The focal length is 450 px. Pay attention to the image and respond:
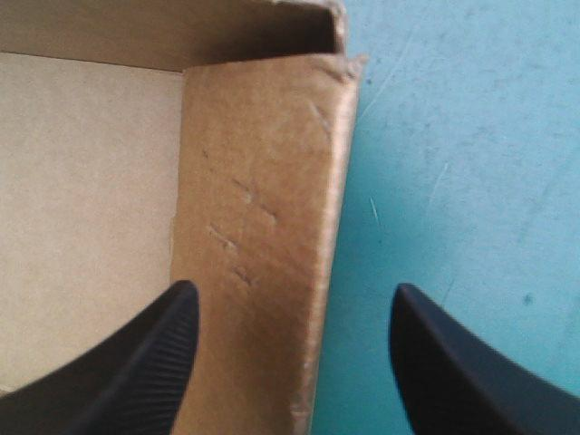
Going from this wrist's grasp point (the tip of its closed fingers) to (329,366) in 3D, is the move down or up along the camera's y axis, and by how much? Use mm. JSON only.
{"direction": "down", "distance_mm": 48}

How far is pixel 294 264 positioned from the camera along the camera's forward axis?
0.10 meters

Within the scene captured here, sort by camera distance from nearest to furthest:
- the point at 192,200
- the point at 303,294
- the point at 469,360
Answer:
the point at 469,360 → the point at 303,294 → the point at 192,200

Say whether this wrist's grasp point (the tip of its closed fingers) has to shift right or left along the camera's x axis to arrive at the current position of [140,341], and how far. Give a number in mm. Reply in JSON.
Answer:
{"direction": "left", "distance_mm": 30}

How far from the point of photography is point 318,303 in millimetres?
102

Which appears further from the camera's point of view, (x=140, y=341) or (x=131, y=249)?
(x=131, y=249)

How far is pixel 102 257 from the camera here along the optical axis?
0.22m

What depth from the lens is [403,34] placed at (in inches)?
7.42

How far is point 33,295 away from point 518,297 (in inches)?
9.08

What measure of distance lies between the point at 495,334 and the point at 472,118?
0.314 feet

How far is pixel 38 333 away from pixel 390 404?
0.18 meters

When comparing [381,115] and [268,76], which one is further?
[381,115]

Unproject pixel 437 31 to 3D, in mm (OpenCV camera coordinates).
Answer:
(61, -68, 186)

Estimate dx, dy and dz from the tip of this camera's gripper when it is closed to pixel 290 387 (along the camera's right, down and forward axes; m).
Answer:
(-0.001, 0.014, -0.014)

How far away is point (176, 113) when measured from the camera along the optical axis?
0.20 m

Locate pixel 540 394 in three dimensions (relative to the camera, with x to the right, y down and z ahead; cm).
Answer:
(4.0, 3.2, 7.2)

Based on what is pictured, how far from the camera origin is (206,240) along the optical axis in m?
0.15

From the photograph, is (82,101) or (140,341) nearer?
(140,341)

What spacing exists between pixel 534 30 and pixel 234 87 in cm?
13.1

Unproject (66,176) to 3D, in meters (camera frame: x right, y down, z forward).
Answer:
(-0.107, -0.010, 0.217)

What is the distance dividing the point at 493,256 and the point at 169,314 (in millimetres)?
151

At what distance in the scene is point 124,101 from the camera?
0.21 m

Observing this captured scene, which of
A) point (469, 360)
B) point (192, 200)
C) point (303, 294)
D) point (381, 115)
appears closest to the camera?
point (469, 360)

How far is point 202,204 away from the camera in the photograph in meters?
0.15

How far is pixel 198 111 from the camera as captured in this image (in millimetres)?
154

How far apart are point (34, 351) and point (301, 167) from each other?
0.673 feet

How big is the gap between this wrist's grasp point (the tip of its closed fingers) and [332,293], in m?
0.09
